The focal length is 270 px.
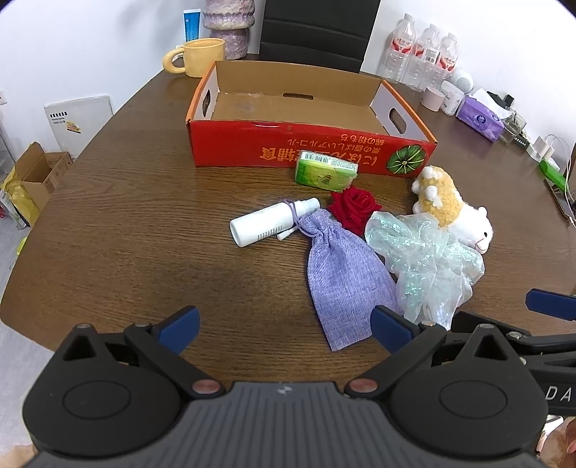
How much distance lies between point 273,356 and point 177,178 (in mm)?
242

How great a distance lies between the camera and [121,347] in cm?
8.1

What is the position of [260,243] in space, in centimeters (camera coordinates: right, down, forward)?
(-2.6, 0.1, 27.8)

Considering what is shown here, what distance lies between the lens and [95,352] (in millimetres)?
66

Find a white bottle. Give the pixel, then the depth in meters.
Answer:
[268,223], 0.261 meters

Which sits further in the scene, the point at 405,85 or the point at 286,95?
the point at 405,85

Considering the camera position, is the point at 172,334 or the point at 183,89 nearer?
the point at 172,334

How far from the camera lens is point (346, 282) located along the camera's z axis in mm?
237

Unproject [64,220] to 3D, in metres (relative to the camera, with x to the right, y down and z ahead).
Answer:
(-0.285, -0.028, 0.260)

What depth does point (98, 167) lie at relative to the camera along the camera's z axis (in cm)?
31.6

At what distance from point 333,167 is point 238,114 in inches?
8.85

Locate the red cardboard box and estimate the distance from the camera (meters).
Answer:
[306, 143], 0.311 meters

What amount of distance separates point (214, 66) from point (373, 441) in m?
0.513

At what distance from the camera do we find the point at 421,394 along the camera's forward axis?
52 mm

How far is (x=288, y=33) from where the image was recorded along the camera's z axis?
0.496 meters

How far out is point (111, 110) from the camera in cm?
79.0

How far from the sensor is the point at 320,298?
9.42 inches

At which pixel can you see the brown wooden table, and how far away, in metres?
(126, 223), 0.270 metres

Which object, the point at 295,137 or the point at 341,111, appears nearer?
the point at 295,137

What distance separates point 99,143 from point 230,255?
0.320 m
